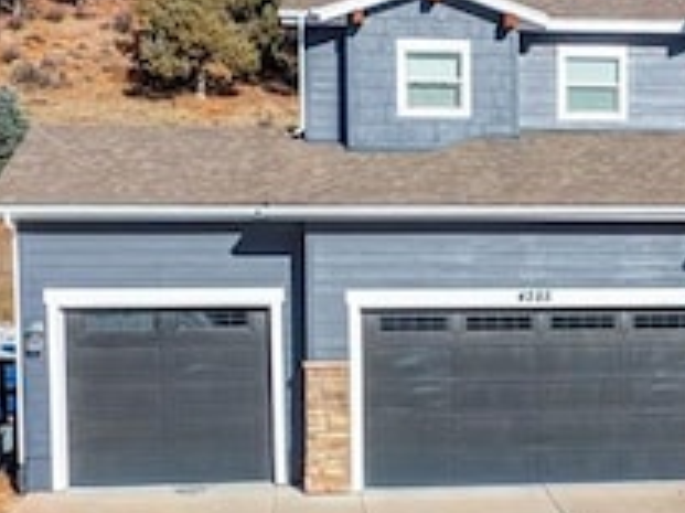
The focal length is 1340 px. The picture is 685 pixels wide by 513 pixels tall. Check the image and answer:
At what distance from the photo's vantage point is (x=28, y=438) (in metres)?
16.0

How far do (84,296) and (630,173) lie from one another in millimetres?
6617

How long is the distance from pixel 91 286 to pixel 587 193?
5.78 meters

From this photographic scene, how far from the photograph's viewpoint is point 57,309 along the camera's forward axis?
52.3ft

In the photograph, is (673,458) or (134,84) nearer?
(673,458)

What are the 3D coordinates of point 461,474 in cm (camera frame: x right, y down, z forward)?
(140, 258, 1569)

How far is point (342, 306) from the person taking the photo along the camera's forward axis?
15633 mm

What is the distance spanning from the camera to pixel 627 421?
1566 cm

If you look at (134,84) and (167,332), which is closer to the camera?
(167,332)

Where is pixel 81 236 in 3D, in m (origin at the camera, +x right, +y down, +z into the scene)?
(-2.89, -0.20, 15.88)

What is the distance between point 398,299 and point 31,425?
4.40m

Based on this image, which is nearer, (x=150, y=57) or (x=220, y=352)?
(x=220, y=352)

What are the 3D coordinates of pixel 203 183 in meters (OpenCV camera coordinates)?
(-1.58, -0.84, 16.27)

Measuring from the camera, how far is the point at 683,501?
47.5 ft

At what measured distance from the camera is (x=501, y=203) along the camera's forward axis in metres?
15.3

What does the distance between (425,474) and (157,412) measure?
10.4ft

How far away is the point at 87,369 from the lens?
16.0 metres

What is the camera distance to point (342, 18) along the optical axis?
58.3 feet

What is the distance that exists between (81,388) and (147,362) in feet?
2.58

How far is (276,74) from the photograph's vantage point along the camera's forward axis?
4754cm

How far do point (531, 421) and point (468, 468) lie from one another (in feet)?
3.03
